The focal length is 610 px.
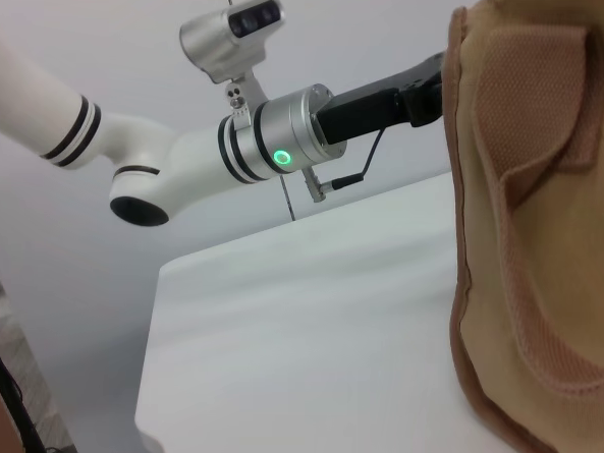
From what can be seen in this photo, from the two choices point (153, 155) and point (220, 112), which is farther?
point (220, 112)

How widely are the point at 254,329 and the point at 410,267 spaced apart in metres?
0.160

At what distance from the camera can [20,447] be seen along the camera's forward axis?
1.581 metres

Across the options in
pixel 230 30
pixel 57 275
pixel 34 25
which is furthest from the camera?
pixel 57 275

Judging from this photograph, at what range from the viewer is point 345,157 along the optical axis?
0.852 m

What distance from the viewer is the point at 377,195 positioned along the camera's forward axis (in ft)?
2.807

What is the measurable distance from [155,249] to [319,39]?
358 mm

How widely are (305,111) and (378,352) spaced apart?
193mm

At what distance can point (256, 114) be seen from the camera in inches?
20.03

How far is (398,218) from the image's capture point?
2.405 feet

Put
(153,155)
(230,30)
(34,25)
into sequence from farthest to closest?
(34,25) > (153,155) > (230,30)

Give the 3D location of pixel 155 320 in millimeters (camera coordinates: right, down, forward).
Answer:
(-147, 94, 625)

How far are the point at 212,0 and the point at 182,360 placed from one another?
0.469m

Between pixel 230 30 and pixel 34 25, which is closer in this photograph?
pixel 230 30

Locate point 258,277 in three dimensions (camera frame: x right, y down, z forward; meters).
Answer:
(-0.047, 0.055, 0.665)

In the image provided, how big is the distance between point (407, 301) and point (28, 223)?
0.544m

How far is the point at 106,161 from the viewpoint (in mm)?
810

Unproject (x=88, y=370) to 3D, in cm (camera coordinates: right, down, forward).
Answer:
(-30.2, 20.3, 88.5)

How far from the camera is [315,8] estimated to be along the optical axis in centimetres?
79.4

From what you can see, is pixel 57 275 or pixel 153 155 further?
pixel 57 275

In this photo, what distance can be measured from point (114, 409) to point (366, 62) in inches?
23.92

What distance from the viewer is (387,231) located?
69.9cm

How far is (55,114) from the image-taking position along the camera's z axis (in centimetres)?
50.2
